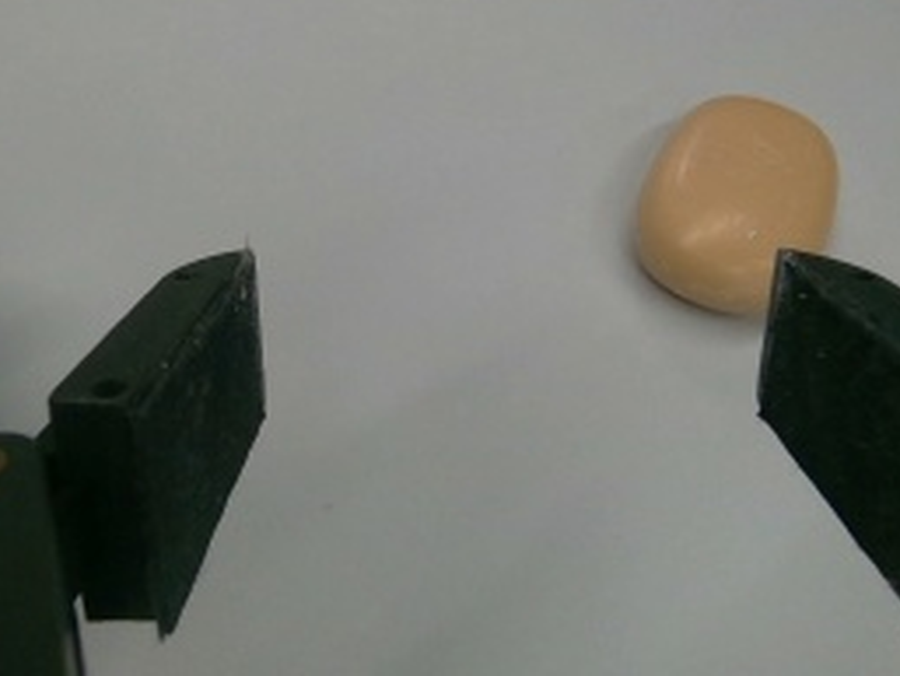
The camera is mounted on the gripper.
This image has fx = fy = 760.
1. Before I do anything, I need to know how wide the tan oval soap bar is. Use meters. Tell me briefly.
For the tan oval soap bar, the width is 0.057 m.
